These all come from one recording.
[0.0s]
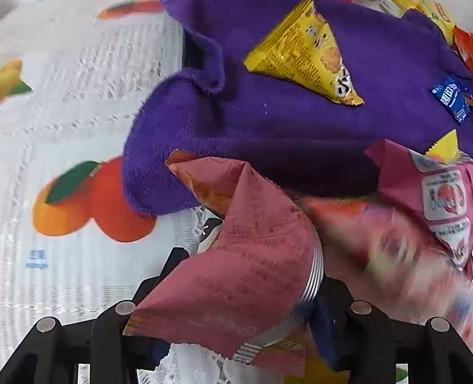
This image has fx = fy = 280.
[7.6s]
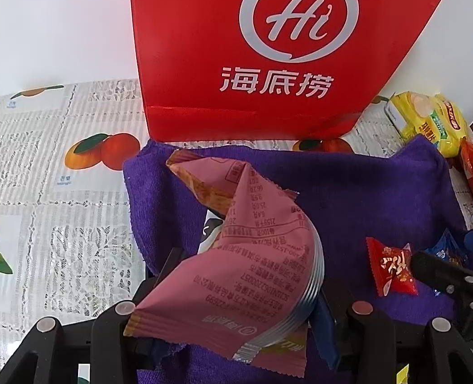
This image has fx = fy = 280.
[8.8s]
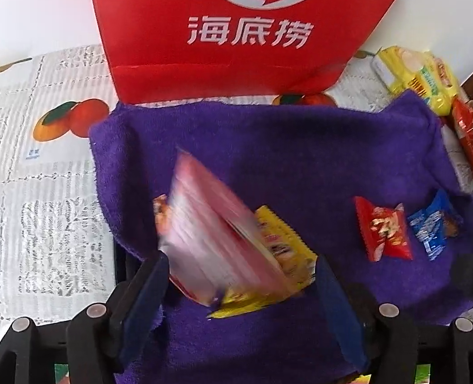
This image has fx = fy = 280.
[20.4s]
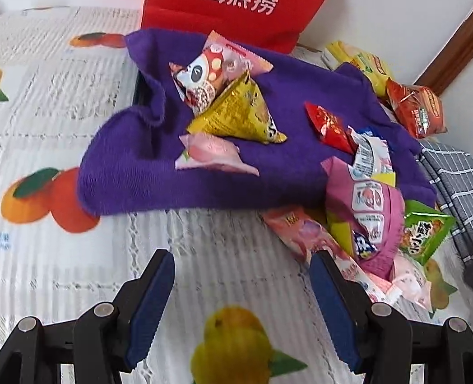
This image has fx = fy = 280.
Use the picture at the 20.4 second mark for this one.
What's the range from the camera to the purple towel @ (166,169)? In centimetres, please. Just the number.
17.1
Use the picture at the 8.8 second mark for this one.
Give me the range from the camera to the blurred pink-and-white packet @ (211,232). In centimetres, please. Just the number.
12.8
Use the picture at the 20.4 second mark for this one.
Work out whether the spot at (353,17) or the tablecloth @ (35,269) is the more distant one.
spot at (353,17)
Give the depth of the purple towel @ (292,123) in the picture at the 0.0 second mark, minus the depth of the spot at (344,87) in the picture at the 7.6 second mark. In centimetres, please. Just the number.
-4.3
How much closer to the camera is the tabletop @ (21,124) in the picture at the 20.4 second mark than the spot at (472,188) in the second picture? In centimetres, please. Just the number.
12.0
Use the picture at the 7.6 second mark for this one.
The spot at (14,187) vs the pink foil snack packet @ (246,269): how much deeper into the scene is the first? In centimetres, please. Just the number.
14.4
